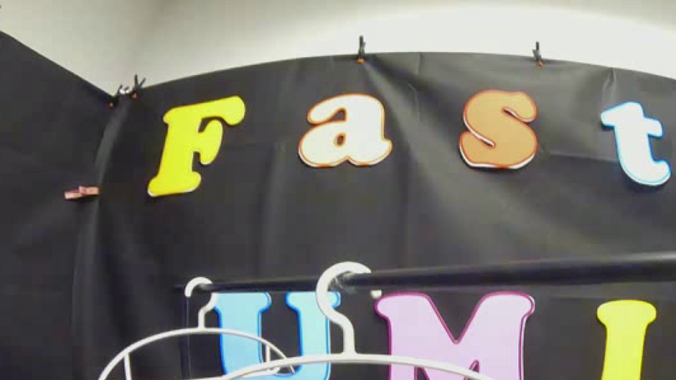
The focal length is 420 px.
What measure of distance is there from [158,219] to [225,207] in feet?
0.71

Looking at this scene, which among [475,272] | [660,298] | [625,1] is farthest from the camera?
[625,1]

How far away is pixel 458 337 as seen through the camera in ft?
2.54

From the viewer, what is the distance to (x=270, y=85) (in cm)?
117.7

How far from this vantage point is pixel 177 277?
0.99 m

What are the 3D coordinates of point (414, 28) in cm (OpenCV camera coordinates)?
(22.7, -66.7, 134.7)

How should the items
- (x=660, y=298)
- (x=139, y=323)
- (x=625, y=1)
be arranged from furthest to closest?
(x=625, y=1)
(x=139, y=323)
(x=660, y=298)

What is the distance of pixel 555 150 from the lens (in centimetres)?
93.9

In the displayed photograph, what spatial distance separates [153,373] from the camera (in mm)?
909

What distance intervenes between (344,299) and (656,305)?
2.444 ft

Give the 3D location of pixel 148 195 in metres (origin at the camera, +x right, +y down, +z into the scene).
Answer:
(-0.553, -0.016, 1.098)

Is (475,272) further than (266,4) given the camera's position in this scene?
No

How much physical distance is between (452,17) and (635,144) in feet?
2.74

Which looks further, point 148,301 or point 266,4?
point 266,4

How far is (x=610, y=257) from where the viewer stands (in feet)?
0.62

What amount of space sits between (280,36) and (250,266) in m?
0.97

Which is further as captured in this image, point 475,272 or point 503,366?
point 503,366

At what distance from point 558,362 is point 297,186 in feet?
2.55

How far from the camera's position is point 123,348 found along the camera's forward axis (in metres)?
0.96

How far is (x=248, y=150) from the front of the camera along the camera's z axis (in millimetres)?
1094

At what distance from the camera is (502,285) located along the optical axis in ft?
0.78

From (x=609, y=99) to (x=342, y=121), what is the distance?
2.532ft

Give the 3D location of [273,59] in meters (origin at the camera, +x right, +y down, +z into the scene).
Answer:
(-0.241, -0.519, 1.346)
